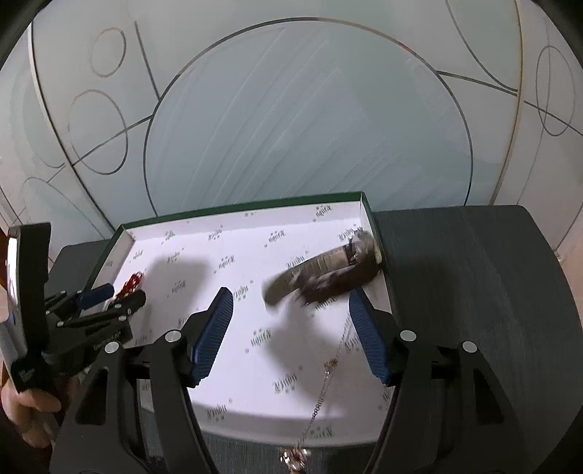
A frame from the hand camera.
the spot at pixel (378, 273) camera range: 166mm
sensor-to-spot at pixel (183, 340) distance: 70mm
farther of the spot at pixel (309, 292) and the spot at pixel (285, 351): the spot at pixel (309, 292)
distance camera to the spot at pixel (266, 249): 227mm
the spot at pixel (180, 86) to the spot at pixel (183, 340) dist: 248mm
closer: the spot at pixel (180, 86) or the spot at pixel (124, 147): the spot at pixel (180, 86)
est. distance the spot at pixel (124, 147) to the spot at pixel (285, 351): 328mm
